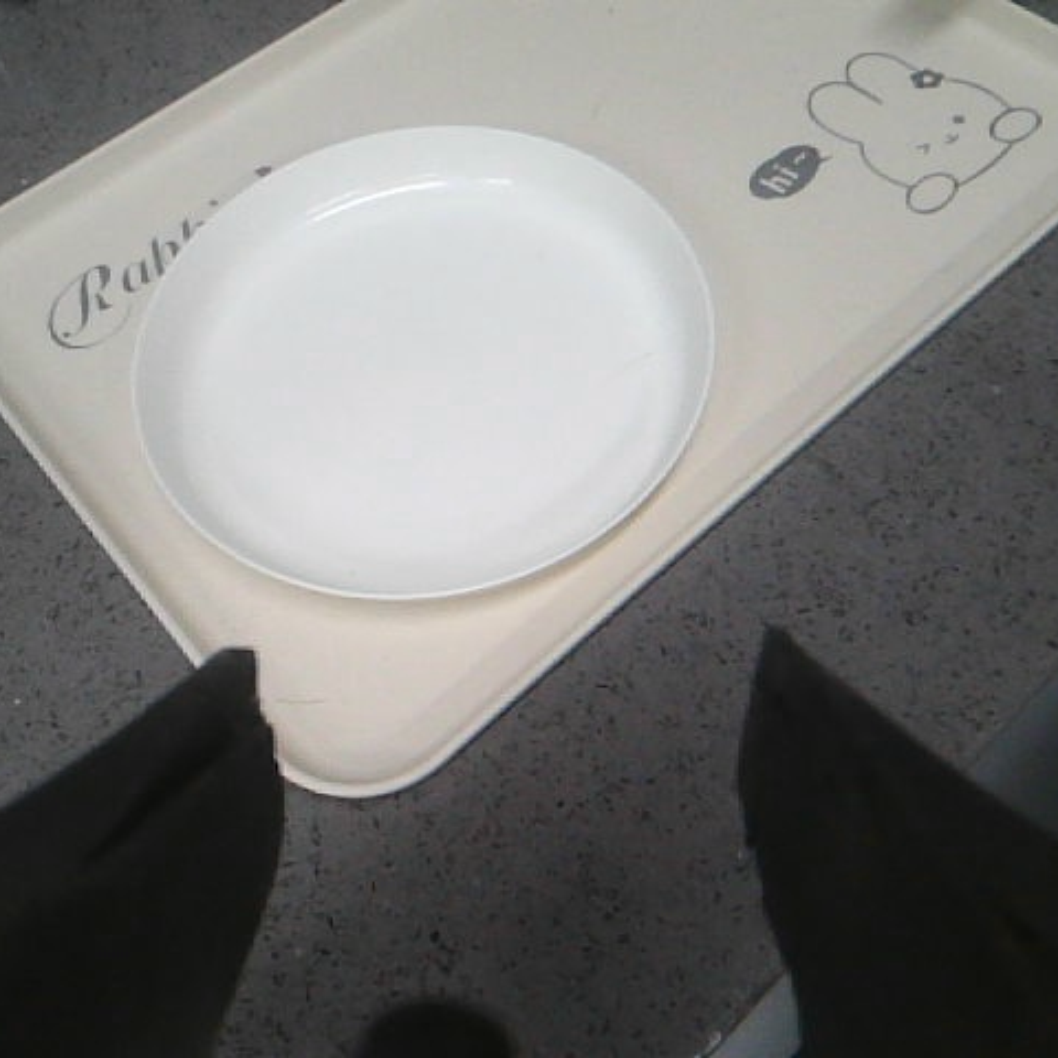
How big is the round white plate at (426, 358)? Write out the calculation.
Actual size ≈ 18.2 cm
Opposite edges: (135, 362), (710, 362)
Size in pixels = 710 - 135 = 575 px
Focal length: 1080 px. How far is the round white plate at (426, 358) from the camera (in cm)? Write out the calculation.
Depth = focal length · actual size / size in pixels = 1080 · 18.2 / 575 = 34.2 cm
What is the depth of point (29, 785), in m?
0.298
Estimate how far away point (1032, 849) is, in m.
0.077
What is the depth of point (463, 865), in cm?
27.8
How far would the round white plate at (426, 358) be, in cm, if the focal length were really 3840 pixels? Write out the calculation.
Depth = focal length · actual size / size in pixels = 3840 · 18.2 / 575 = 121.5 cm
